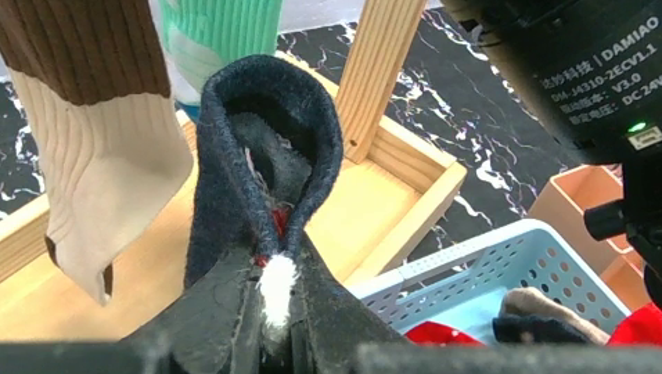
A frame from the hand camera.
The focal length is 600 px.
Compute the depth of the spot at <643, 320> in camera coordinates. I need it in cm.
40.5 cm
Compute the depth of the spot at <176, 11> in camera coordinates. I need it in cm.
31.2 cm
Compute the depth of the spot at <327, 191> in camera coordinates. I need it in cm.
12.8 cm
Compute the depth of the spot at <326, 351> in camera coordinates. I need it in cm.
7.5 cm
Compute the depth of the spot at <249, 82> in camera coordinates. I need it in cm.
13.4 cm
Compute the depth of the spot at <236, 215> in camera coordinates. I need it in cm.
12.9 cm
